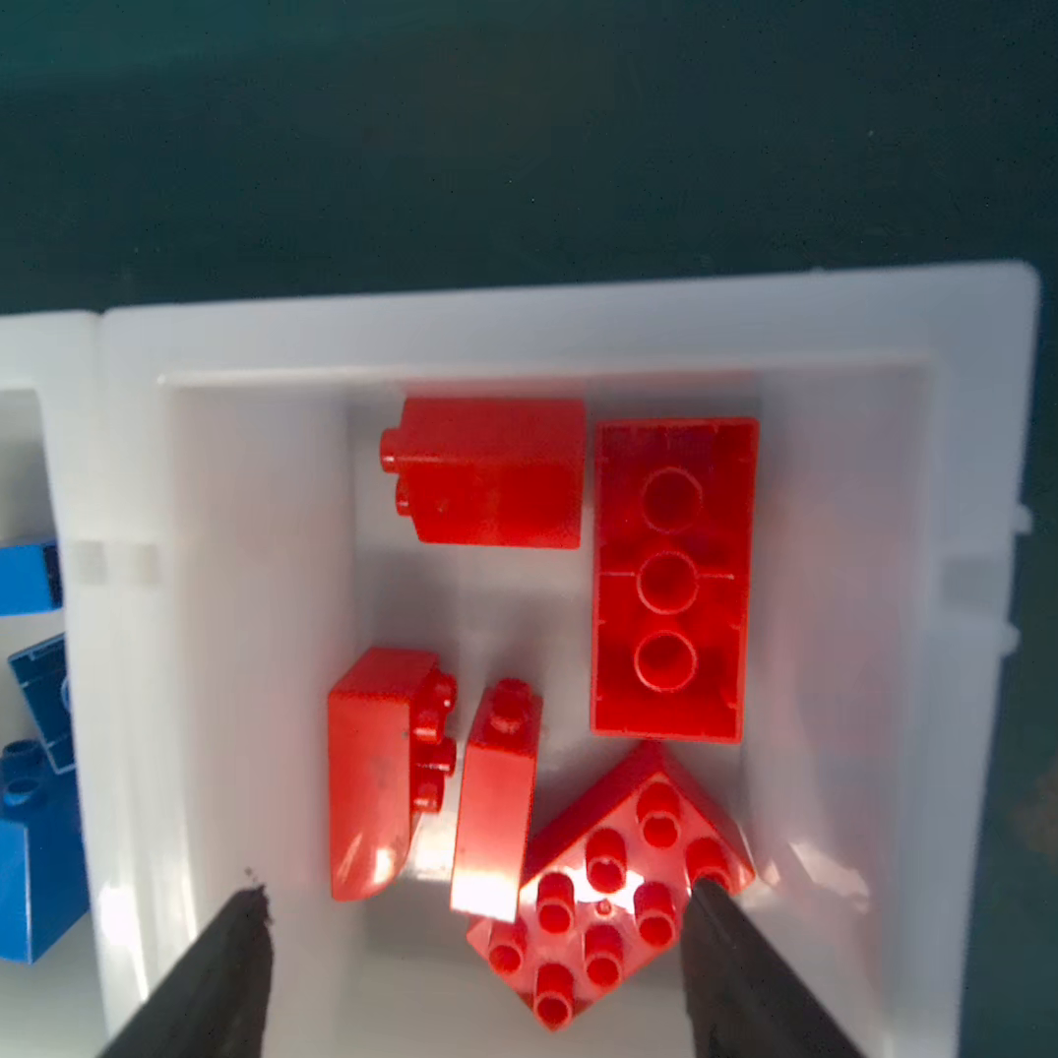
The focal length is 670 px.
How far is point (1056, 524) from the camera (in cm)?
14.8
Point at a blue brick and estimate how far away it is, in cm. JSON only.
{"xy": [7, 879], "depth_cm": 17.1}
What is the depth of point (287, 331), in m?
0.10
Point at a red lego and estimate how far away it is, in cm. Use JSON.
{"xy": [676, 473], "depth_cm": 13.6}
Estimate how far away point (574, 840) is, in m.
0.16
